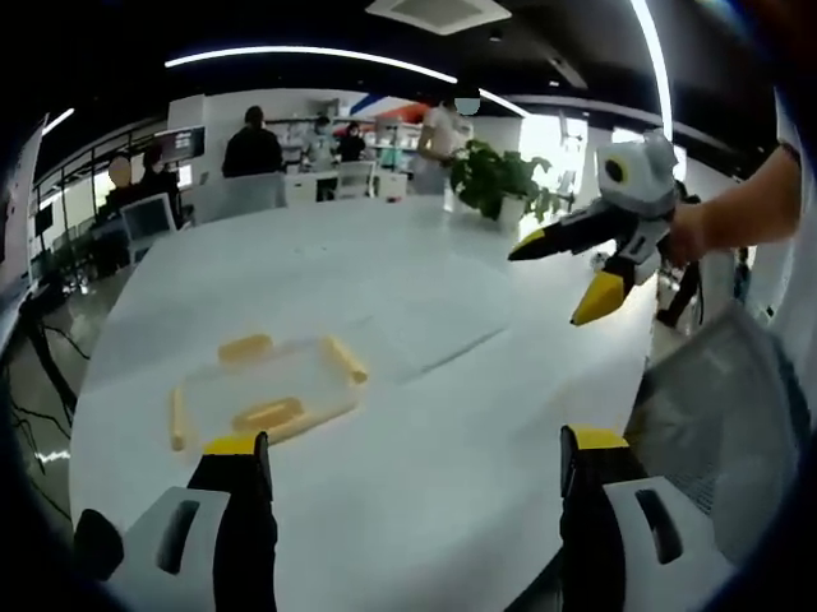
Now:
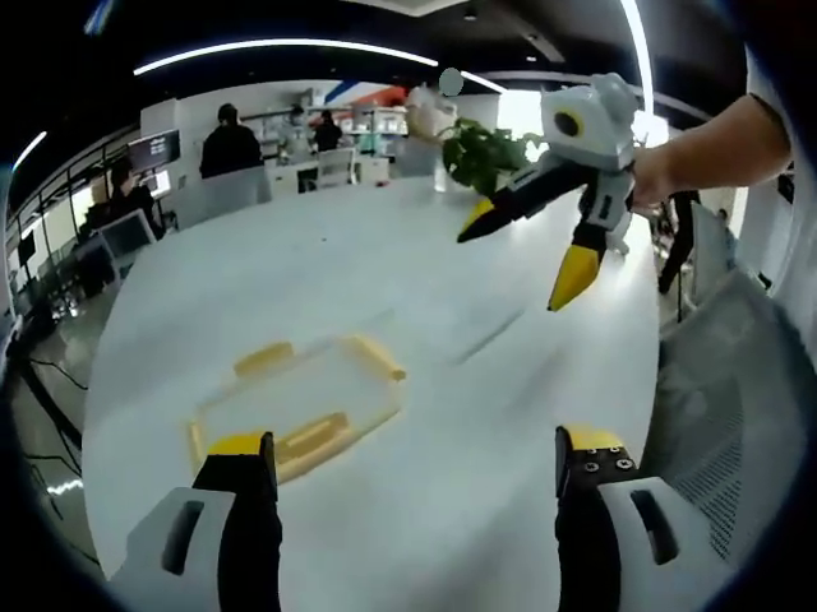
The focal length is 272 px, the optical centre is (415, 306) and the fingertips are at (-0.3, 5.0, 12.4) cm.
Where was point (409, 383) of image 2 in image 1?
[368, 385]
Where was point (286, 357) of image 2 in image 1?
[265, 350]
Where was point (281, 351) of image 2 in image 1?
[261, 344]
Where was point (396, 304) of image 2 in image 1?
[377, 312]
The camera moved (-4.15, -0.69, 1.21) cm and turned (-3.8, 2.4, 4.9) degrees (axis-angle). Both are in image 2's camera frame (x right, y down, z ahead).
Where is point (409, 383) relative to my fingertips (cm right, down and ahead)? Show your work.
Same point in image 1: (368, 385)
Lens distortion: small
Without the rotation = (368, 385) rotated by (3.8, -2.4, -4.9) degrees = (363, 370)
Parallax in x = 363 − 409 = -46 px
Pixels from centre = 363 − 415 = -52 px
Depth = (focal length × move right − pixels from centre × move ahead) ÷ parallax = (272 × (-4.15) − (-52) × 1.21) ÷ (-46) = (-1128.8 − (-62.92)) ÷ (-46) = -1065.88 ÷ (-46) = 23.2 cm
Right of the camera = (x − centre x) × depth ÷ focal length = (409 − 415) × 23.2 ÷ 272 = -0.5 cm
Down from the camera = (y − centre y) × depth ÷ focal length = (383 − 306) × 23.2 ÷ 272 = 6.6 cm
Offset = (right, down, depth) − fingertips = (-0.5, 6.6, 23.2) − (-0.3, 5.0, 12.4) = (-0.2, 1.6, 10.8) cm
Would closing now pinch that exact spot? no
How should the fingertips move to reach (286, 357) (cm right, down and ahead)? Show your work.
Same point in image 1: (265, 350)
Lens distortion: too large to triangulate
Depth ≈ 23.7 cm
Right of the camera ≈ -12.4 cm
Down from the camera ≈ 4.9 cm
Offset = (right, down, depth) − fingertips = (-12.4, 4.9, 23.7) − (-0.3, 5.0, 12.4) = (-12.1, -0.1, 11.3) cm
Would closing now pinch that exact spot? no
